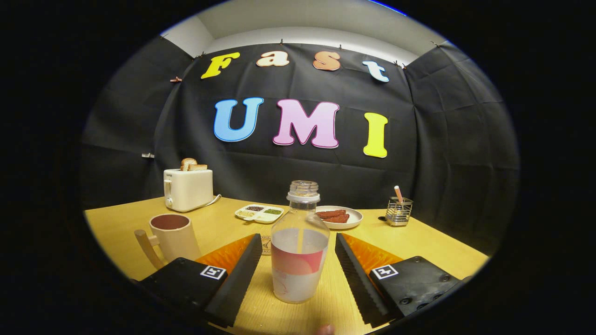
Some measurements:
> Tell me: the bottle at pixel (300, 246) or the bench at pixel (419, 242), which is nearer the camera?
The bottle
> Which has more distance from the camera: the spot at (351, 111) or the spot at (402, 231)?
The spot at (351, 111)
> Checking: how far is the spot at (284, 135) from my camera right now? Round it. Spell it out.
Seventy-seven centimetres
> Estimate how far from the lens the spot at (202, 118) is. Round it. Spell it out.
Seventy-seven centimetres
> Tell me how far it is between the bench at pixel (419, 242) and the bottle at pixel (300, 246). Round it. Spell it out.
Forty centimetres
